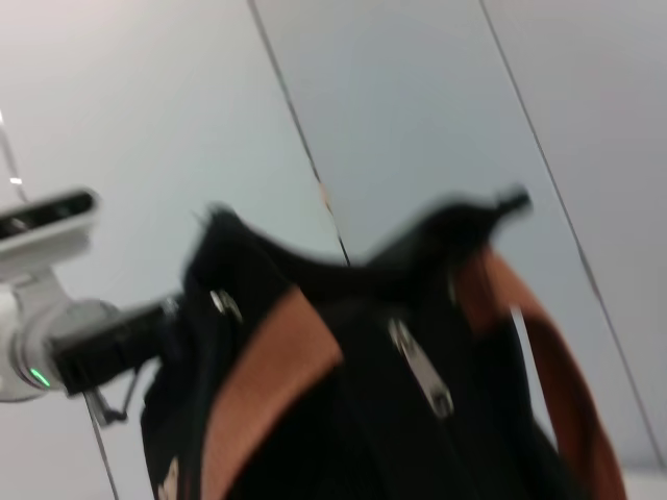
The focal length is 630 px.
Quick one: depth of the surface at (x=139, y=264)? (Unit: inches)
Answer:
33.7 inches
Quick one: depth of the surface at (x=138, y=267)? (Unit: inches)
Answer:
33.6 inches
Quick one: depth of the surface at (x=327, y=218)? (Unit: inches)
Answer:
40.4 inches
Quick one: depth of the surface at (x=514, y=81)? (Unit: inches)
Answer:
26.4 inches
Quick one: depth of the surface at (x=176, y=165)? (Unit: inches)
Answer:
35.9 inches
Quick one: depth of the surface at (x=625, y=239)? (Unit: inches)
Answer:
24.7 inches
